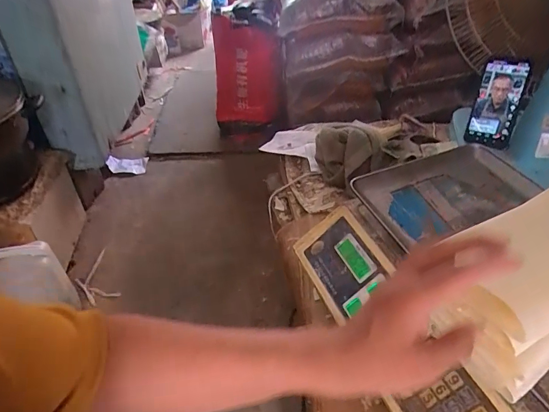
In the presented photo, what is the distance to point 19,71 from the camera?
3.281 ft

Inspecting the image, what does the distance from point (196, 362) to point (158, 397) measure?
3.6 centimetres

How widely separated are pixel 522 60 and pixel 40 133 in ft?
3.986

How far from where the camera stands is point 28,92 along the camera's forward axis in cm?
101.4

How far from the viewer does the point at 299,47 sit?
4.912ft

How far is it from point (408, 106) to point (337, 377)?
1.598 m

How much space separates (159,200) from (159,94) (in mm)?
881

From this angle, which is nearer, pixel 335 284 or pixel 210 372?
pixel 210 372

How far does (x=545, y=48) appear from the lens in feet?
2.031

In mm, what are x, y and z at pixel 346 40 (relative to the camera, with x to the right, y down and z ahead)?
(268, -617, 1450)

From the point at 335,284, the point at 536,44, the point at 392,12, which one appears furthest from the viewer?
the point at 392,12

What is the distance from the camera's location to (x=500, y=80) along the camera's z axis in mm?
687

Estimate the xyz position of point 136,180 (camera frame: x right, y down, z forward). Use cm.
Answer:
(-54.4, -10.0, 152.6)

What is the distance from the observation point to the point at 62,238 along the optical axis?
1227mm

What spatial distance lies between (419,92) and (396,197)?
4.271ft

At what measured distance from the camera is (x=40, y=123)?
111.9cm

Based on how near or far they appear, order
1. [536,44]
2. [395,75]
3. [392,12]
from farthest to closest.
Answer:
[395,75] > [392,12] > [536,44]

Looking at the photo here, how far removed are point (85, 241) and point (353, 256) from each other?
1.124 m

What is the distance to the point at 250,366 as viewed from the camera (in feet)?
0.921

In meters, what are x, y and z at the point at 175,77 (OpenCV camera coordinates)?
(-0.605, -0.780, 2.364)

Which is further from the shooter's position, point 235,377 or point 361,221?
point 361,221

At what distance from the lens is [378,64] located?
1.465 m

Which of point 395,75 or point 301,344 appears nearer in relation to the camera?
point 301,344
